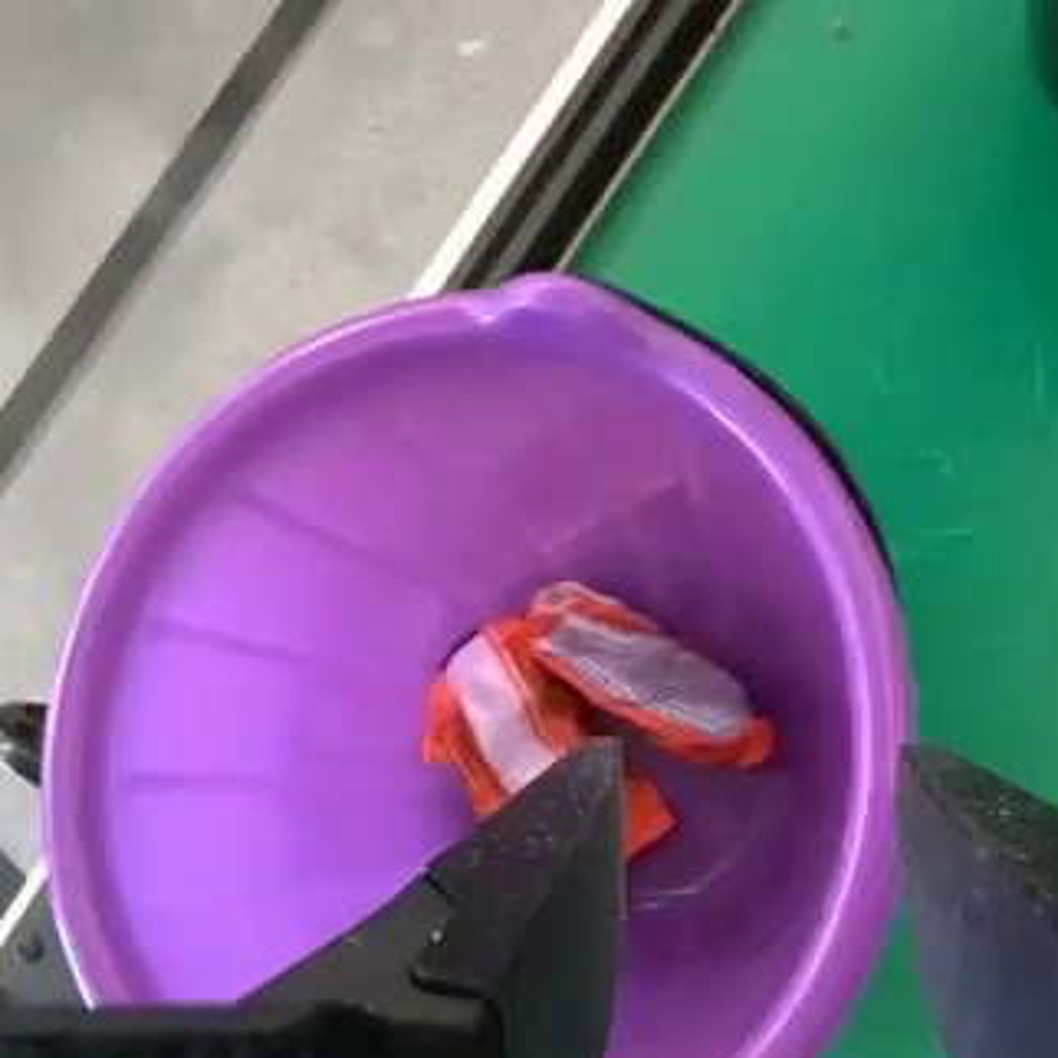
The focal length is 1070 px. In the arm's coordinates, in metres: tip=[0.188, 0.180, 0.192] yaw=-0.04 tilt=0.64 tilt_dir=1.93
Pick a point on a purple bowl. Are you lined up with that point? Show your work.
Purple bowl: pixel (501, 441)
Where the gripper would land if lowered straight down: (845, 810)
Offset right in the picture ≈ -0.076 m
Offset up in the picture ≈ 0.084 m
Picture right, in the arm's axes = (cos(yaw), sin(yaw)) = (cos(-0.04), sin(-0.04)) = (0.999, -0.040)
Picture up, in the arm's axes = (-sin(yaw), cos(yaw)) = (0.040, 0.999)
Move = offset right × picture right + offset up × picture up = -0.076 × (0.999, -0.040) + 0.084 × (0.040, 0.999) = (-0.073, 0.087) m
Goal = tip + move = (0.188, 0.180) + (-0.073, 0.087) = (0.115, 0.267) m
Length of the move = √((-0.073)² + 0.087²) = 0.114 m
Lined up (within 0.02 m)? 0.114 ≥ 0.02, so no
